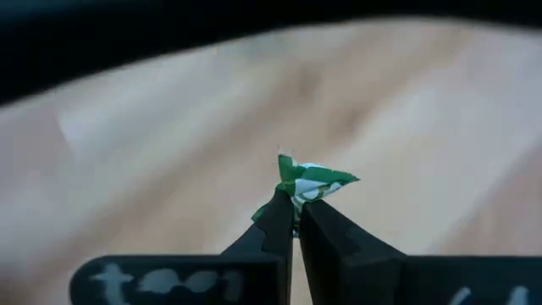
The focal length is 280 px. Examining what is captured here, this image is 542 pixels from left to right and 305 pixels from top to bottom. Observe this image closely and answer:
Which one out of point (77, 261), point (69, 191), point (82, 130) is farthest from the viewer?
point (82, 130)

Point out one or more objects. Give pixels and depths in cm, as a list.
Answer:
- green-white sachet (311,180): 10.3 cm

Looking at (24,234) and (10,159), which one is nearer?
(24,234)

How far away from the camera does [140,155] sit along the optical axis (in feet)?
0.673

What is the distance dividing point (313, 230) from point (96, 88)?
238 mm

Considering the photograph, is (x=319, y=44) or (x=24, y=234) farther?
(x=319, y=44)

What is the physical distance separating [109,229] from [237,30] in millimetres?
196

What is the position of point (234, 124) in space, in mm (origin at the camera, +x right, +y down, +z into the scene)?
(-30, -24, 212)

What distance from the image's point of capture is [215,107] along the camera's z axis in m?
0.220

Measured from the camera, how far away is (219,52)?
24.4 cm

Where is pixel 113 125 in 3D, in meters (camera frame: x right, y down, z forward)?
(-0.128, -0.024, 0.217)

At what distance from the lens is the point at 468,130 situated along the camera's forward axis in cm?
20.0

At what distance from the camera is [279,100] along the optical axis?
219 millimetres

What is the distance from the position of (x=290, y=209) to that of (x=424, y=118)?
169mm

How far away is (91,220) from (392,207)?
20.3cm

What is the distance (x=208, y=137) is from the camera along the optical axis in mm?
208

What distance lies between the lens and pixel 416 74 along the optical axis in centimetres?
22.4

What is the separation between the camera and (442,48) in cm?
23.3
